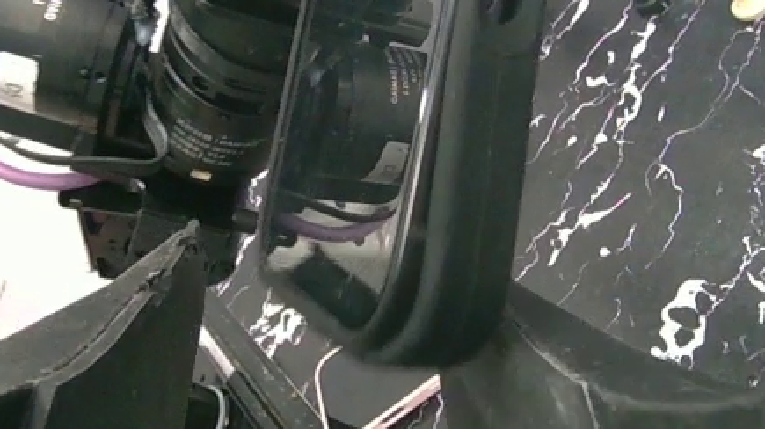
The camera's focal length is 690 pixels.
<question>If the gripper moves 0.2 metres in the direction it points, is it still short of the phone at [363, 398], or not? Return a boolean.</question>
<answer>False</answer>
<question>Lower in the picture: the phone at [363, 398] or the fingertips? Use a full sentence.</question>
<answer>The phone at [363, 398] is lower in the picture.</answer>
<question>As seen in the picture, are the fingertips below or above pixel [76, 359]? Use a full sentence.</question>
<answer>The fingertips appear above pixel [76, 359] in the picture.</answer>
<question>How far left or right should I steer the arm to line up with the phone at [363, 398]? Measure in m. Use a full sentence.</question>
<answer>The side-to-side move that centers the gripper on the phone at [363, 398] is 0.03 metres to the right.</answer>
